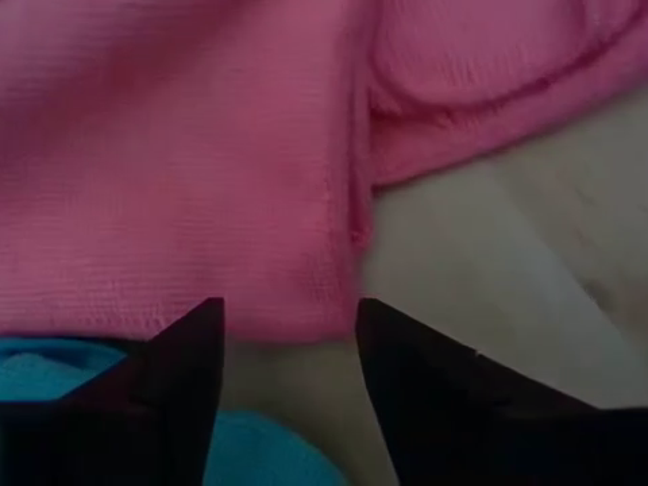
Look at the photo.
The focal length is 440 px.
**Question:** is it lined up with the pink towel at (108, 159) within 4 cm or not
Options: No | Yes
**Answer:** No

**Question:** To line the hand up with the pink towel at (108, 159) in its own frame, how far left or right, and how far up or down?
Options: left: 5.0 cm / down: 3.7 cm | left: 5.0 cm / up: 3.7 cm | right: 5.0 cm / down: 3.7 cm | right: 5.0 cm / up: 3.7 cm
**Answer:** left: 5.0 cm / up: 3.7 cm

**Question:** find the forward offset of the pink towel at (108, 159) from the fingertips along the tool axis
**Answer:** 2.0 cm

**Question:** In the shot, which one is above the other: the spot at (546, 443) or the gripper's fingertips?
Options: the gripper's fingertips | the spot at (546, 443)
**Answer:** the gripper's fingertips

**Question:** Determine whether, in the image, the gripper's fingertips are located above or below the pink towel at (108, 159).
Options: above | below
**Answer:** below

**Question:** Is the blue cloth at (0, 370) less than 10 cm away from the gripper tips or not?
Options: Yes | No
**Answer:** Yes

